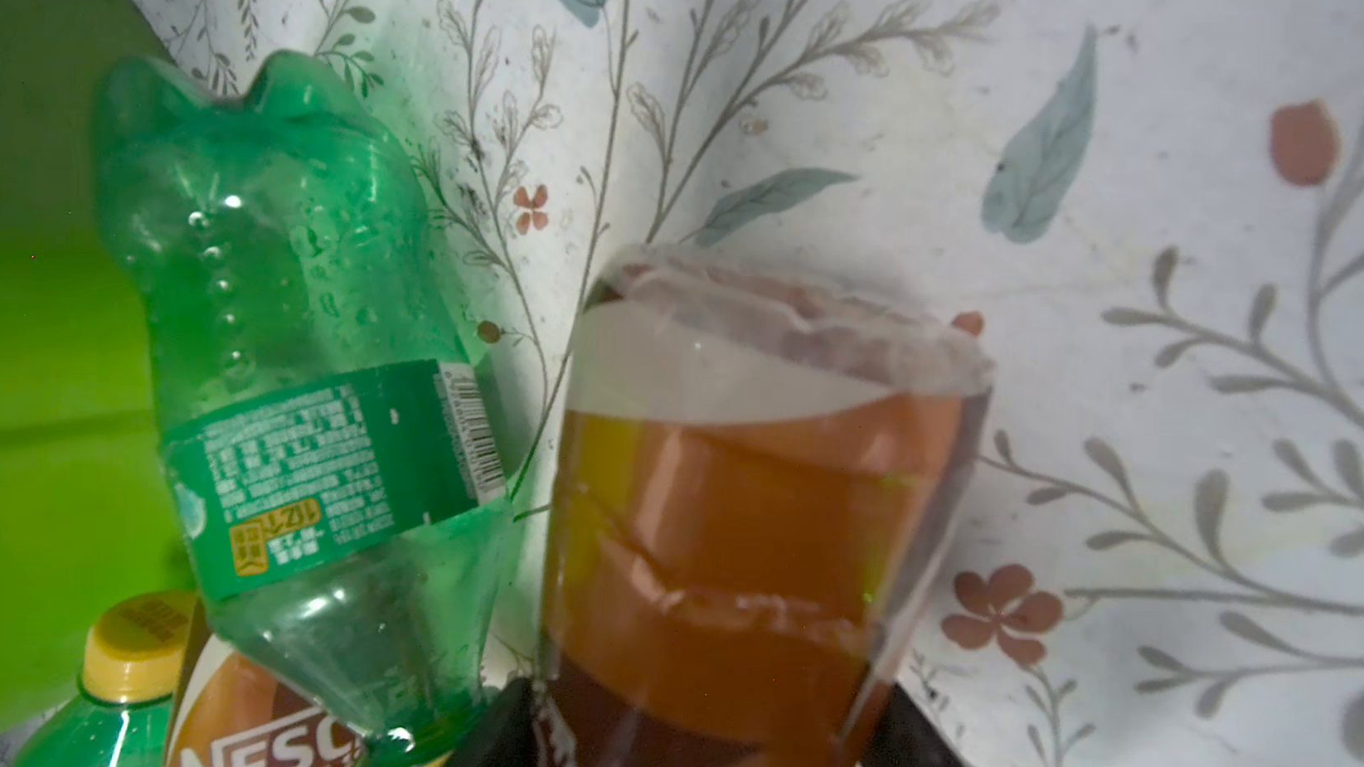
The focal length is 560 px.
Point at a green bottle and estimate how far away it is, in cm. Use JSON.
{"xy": [332, 466], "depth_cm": 10.4}
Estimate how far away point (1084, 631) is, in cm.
9.9
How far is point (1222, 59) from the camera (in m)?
0.083
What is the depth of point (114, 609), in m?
0.181
